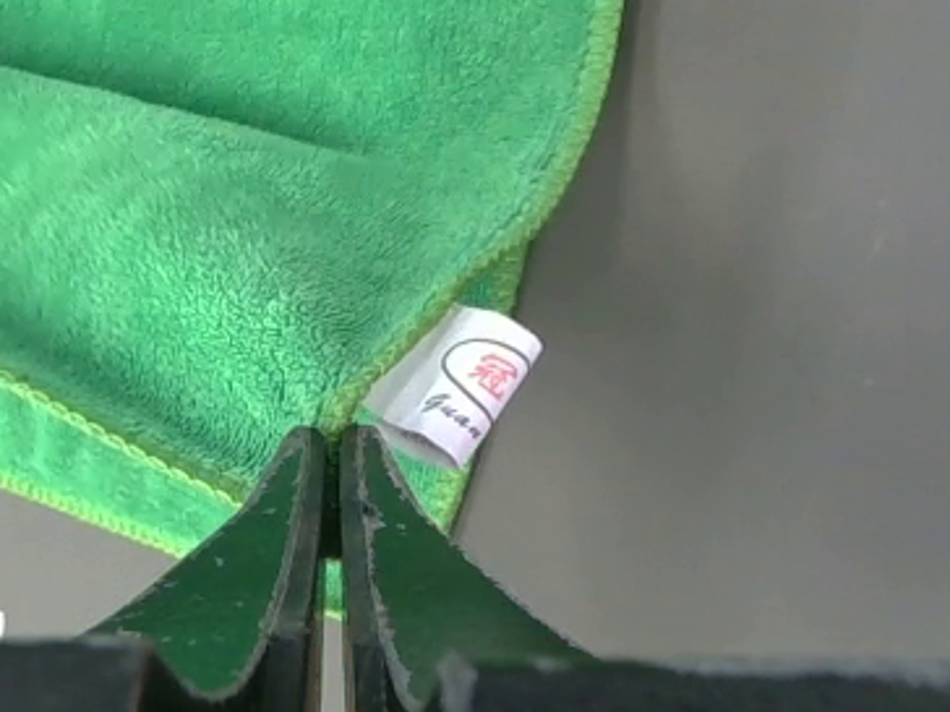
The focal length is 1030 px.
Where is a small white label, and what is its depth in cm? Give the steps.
Pixel: (447, 392)
Opposite edges: (408, 354), (500, 414)
Apparent size = sqrt((500 - 408)^2 + (414 - 354)^2) = 110 px
True size ≈ 1.7 cm
Distance = focal length * true size / apparent size = 1030 * 1.7 / 110 = 15.9 cm
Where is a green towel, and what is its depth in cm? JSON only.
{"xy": [163, 53], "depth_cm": 24.4}
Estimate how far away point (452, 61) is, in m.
0.211
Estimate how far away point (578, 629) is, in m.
0.208
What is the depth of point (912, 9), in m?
0.178
